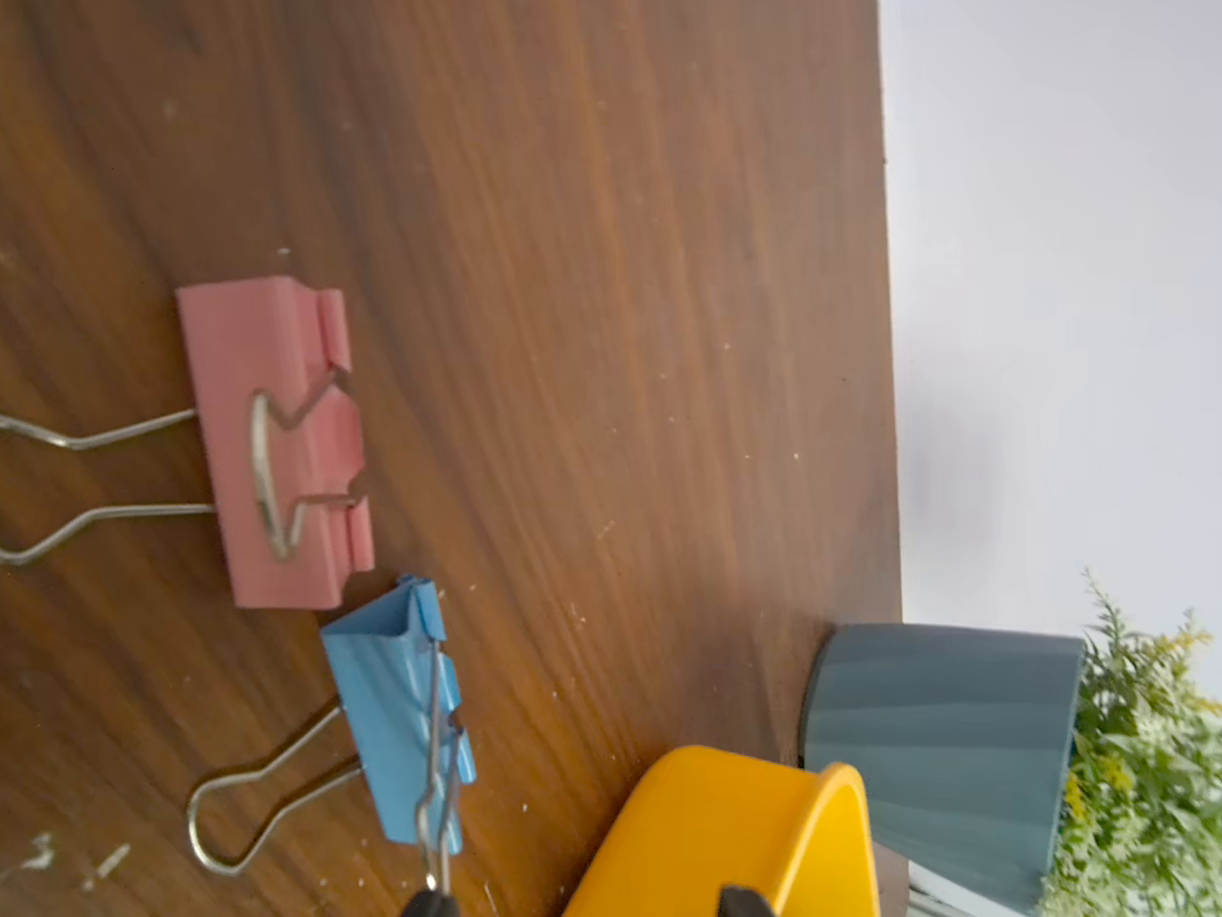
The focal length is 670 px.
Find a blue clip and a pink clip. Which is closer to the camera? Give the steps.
Blue clip: pixel (381, 641), depth ~ 13.3 cm
Pink clip: pixel (269, 347), depth ~ 10.8 cm
Depths: 10.8 < 13.3
Closer to the camera: pink clip
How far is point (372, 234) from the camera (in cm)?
14.0
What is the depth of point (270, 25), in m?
0.119
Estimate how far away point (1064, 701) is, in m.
0.306
